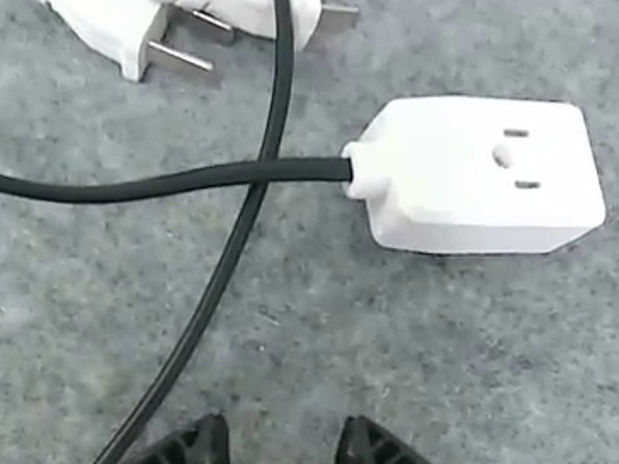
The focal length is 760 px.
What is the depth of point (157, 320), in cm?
16.1
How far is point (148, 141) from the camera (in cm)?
17.1
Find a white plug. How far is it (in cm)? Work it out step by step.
Pixel: (456, 174)
Opposite edges: (474, 99), (474, 254)
Apparent span = 254 - 99 = 155 px
Physical span: about 3.3 cm
Distance = focal length * physical span / apparent span = 760 * 3.3 / 155 = 16.2 cm
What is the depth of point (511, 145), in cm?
16.3
